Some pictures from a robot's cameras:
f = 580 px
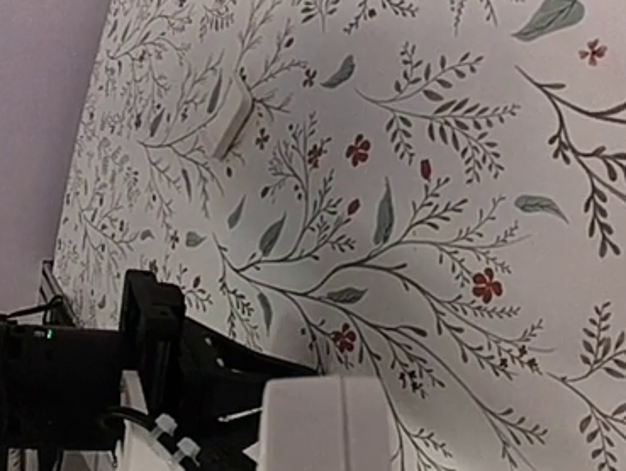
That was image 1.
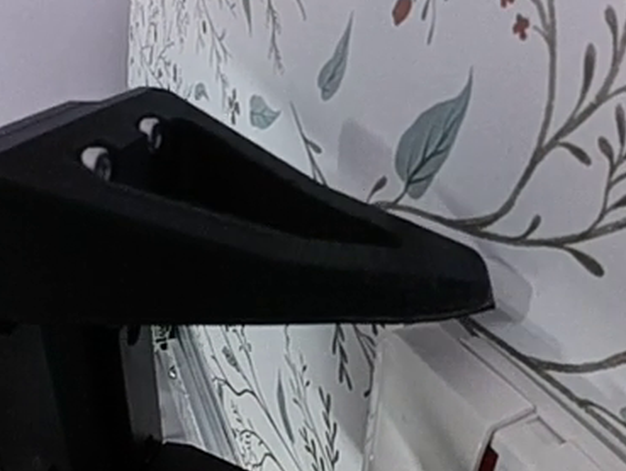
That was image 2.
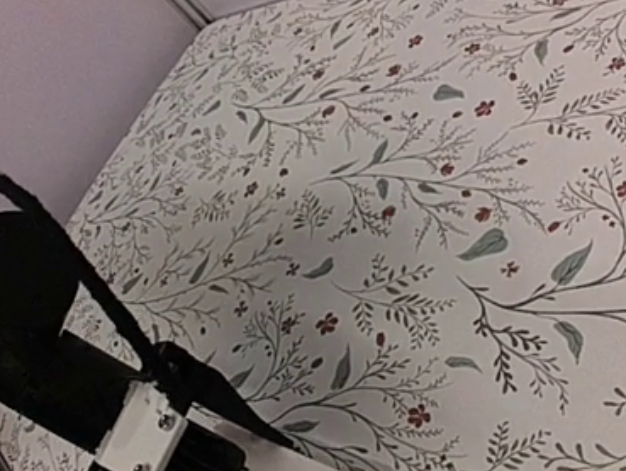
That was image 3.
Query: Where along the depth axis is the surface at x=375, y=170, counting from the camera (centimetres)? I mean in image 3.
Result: about 45.8 centimeters
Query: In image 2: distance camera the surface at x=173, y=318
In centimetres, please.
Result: about 7.8 centimeters
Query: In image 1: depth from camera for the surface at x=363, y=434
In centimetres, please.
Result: about 6.0 centimeters
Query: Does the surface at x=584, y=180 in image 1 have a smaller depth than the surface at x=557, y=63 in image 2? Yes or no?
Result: no
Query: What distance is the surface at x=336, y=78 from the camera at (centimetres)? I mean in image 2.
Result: about 14.8 centimeters
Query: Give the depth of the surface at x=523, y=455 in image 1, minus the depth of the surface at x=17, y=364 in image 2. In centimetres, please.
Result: 11.6 centimeters
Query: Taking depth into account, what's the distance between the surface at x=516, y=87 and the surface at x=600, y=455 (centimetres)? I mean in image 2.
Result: about 5.9 centimeters
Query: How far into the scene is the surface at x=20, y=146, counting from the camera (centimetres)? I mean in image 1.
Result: about 74.1 centimeters
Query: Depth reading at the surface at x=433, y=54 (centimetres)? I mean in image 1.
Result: about 26.1 centimeters
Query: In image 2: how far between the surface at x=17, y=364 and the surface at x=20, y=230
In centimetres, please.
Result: about 3.1 centimeters
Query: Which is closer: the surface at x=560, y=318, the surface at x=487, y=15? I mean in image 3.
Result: the surface at x=560, y=318
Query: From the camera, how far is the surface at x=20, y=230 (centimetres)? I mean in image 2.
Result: about 7.0 centimeters
